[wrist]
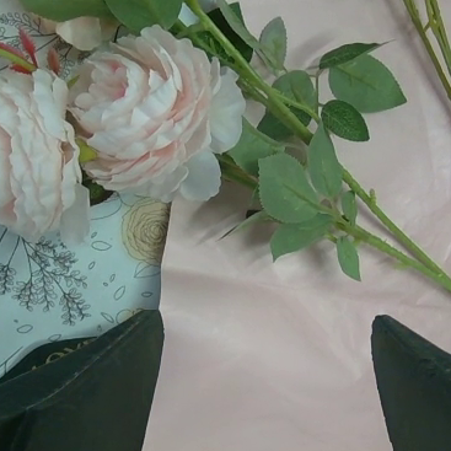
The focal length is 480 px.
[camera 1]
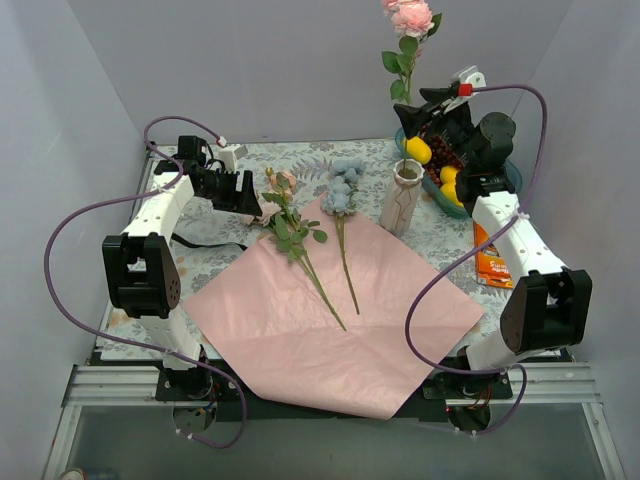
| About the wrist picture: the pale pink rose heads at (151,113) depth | 179 mm |
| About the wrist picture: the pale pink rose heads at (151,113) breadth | 71 mm |
